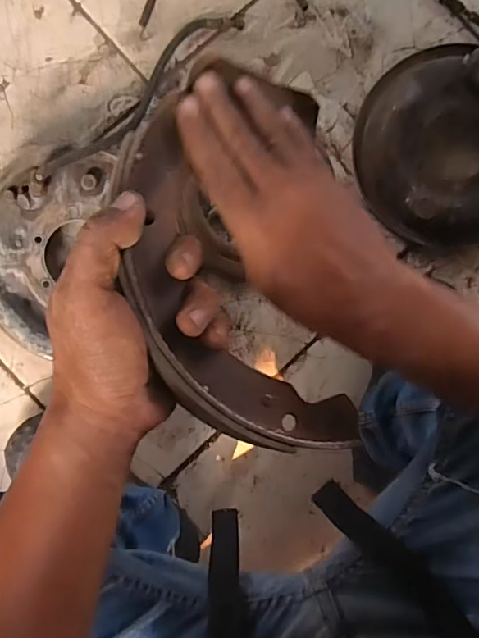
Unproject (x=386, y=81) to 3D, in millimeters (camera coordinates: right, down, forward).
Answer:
(206, -332, 718)

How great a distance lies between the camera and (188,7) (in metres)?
0.709

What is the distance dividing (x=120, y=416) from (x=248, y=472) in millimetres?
486

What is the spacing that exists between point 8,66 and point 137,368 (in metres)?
0.636

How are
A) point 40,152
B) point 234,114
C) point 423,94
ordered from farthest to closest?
point 423,94 → point 40,152 → point 234,114

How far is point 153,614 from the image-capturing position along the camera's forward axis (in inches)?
13.94

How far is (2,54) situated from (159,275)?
23.74 inches

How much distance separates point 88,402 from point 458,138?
2.178ft

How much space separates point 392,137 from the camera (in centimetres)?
68.9

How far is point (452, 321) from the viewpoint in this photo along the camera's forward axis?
0.865 feet

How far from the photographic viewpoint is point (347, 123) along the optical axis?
72.3 centimetres

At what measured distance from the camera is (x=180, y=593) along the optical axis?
1.237ft

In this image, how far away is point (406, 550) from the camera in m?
0.361

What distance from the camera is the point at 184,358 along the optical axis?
0.906 feet

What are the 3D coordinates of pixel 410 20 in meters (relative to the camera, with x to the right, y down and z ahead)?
(0.244, -0.427, 0.734)

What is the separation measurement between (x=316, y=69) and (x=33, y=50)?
389mm

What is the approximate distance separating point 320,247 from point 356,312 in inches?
1.56

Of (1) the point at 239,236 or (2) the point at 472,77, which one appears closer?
(1) the point at 239,236

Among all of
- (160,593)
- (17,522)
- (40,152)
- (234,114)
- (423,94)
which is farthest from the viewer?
(423,94)

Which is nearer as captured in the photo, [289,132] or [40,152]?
[289,132]

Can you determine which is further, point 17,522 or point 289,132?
point 289,132

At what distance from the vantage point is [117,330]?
237 mm

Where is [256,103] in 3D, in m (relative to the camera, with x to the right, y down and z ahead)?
(0.010, -0.126, 0.300)
